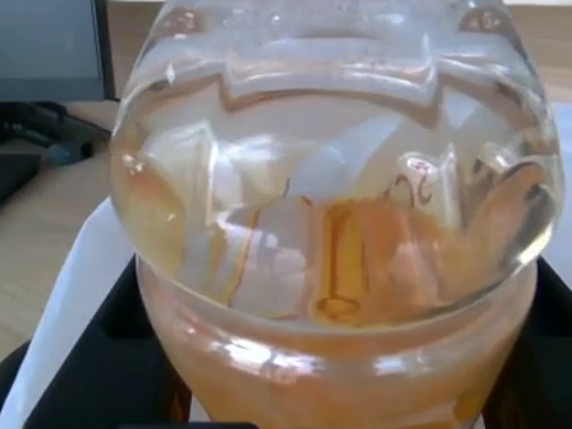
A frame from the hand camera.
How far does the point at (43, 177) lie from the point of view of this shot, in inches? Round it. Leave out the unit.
17
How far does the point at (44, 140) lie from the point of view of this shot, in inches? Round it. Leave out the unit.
19
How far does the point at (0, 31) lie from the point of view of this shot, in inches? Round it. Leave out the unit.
12
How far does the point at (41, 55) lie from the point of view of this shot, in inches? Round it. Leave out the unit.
12
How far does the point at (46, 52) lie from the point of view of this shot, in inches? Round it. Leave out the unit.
12
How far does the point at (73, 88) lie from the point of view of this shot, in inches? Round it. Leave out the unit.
12
